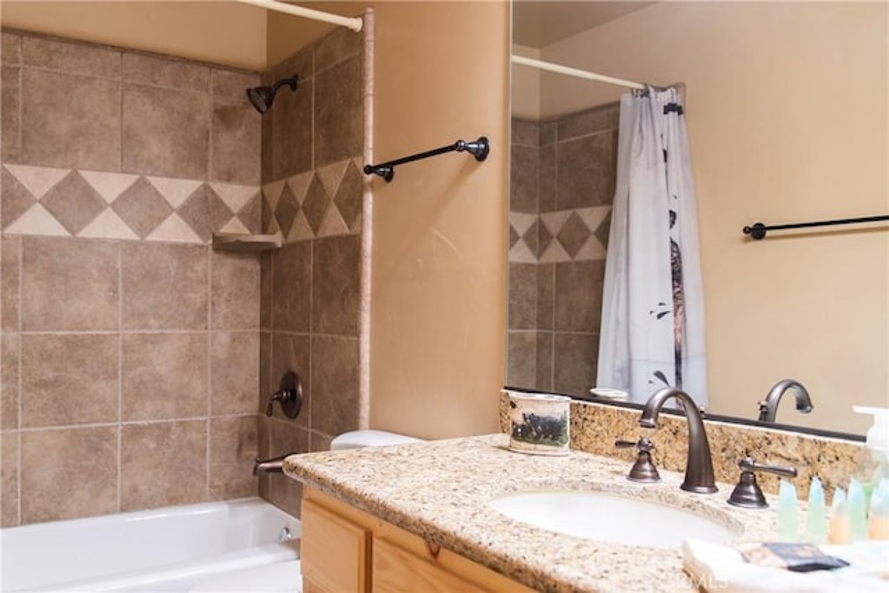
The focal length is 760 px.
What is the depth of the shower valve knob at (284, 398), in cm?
268.6
